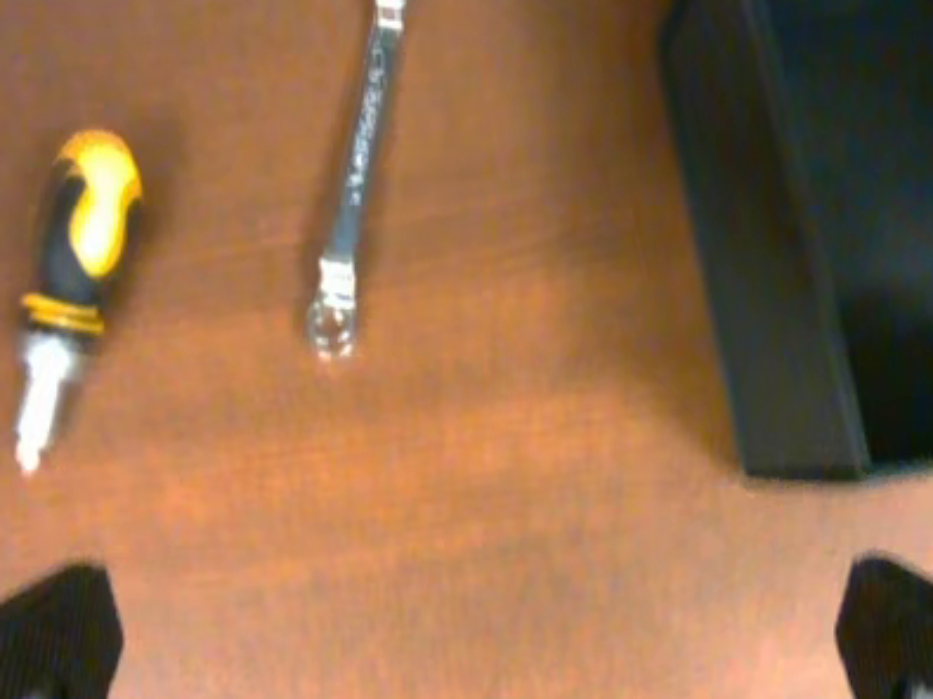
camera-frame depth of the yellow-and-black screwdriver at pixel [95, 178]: 10.5in.
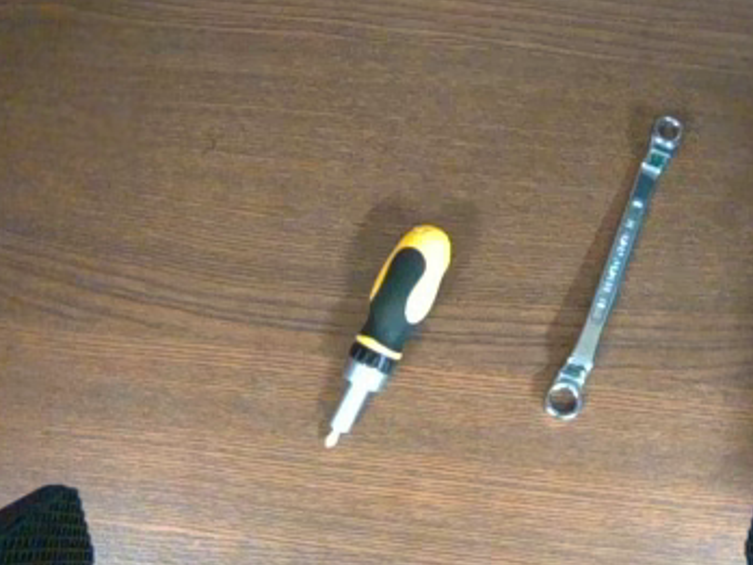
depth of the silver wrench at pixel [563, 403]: 14.1in.
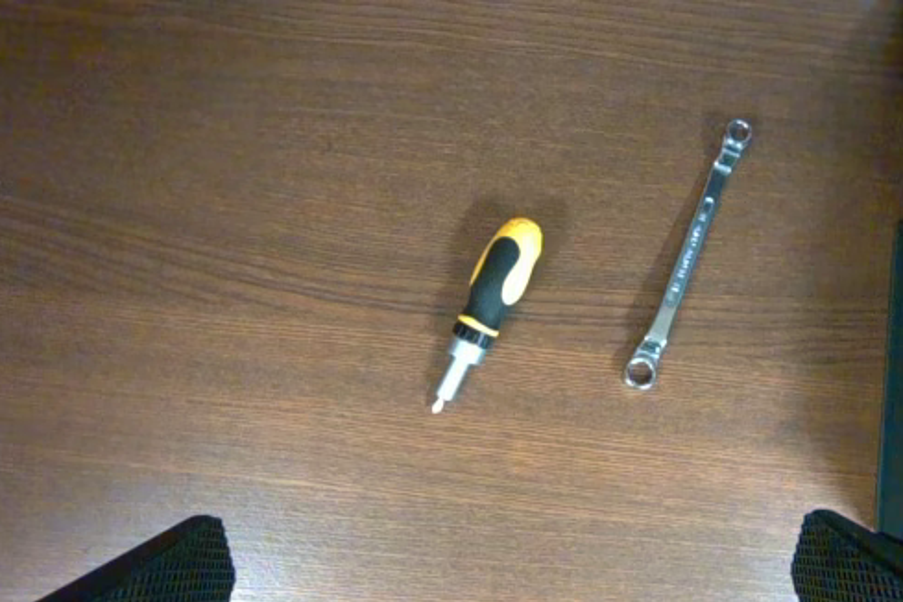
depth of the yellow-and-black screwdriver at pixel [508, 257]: 12.8in.
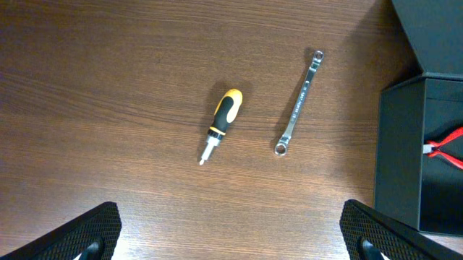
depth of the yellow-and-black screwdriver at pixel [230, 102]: 12.8in.
